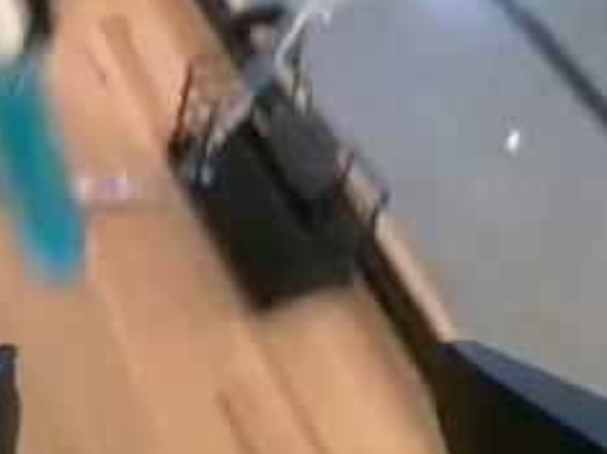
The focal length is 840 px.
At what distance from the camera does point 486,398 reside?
0.319ft

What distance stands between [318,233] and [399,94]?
1482 millimetres

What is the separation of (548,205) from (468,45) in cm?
49.9

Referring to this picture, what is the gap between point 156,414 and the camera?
52.9 cm

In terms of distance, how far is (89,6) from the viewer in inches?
28.24

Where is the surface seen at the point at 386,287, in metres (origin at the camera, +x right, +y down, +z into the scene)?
(0.056, 0.044, 0.620)

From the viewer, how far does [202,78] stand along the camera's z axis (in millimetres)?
702

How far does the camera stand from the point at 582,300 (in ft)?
5.93

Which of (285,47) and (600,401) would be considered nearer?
(600,401)

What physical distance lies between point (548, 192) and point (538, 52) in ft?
1.51

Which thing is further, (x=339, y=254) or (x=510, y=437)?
(x=339, y=254)

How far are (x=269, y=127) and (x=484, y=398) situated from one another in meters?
0.52

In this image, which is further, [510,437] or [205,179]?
[205,179]

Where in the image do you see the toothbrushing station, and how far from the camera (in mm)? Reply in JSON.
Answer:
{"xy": [277, 181], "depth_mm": 617}

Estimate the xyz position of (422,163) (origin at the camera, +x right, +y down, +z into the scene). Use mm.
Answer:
(252, -140, 1923)

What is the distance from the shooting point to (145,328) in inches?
22.05

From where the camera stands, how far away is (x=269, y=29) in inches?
28.52

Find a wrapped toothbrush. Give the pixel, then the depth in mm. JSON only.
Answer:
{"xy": [300, 24], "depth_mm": 579}

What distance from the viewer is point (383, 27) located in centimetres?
216.5
